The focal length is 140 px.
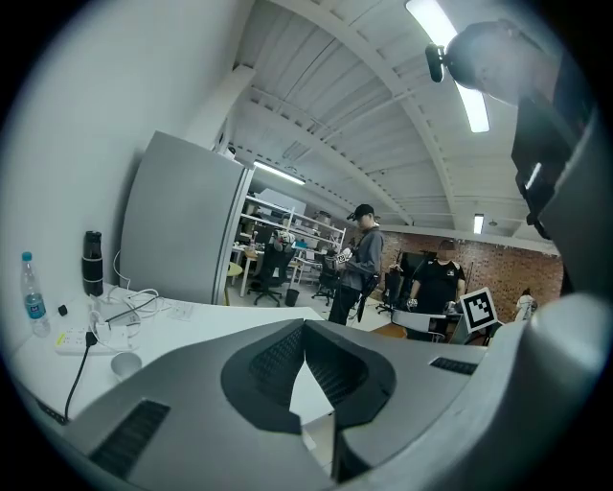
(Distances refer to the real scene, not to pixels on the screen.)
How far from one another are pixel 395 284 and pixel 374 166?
2.588 meters

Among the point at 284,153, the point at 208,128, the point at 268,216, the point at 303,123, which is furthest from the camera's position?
the point at 268,216

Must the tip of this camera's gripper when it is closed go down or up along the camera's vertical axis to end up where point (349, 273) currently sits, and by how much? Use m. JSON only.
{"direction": "down", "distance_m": 0.220}

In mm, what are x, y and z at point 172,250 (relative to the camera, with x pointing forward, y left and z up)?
(543, 628, -30)

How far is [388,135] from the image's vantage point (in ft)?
5.252

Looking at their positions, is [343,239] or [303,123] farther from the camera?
[343,239]

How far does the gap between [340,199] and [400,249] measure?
2.498 metres

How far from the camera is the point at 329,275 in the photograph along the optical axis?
3341 mm

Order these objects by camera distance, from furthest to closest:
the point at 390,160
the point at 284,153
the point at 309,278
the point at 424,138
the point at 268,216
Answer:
the point at 309,278
the point at 268,216
the point at 284,153
the point at 390,160
the point at 424,138

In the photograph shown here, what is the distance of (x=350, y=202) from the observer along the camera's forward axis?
4568 mm

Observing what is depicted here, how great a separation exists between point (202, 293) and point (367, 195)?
4.087 m

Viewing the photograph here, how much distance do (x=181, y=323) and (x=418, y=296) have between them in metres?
2.253

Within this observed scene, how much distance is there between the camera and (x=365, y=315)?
9.319 ft

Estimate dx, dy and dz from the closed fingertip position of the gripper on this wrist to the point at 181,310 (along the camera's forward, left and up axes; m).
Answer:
(0.378, 0.553, -0.235)

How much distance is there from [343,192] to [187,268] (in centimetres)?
411.7

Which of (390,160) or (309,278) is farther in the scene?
(309,278)

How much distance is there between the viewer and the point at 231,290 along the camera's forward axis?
244.4 cm

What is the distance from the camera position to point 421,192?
2.574 metres

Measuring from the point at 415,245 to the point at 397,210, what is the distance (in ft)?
4.099

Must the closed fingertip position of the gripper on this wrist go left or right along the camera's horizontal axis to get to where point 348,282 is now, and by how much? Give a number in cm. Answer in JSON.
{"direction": "right", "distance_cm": 38.3}

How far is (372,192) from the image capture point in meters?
3.067

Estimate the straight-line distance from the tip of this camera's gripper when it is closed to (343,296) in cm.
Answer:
132.8

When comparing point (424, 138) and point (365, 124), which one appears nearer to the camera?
point (424, 138)

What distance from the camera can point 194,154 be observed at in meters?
0.522

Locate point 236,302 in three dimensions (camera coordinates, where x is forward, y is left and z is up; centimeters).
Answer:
(213.2, 113.2, -94.4)

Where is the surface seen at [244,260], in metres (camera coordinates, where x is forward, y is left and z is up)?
(2.899, 1.283, -0.333)

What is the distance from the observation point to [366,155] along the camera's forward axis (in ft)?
7.279
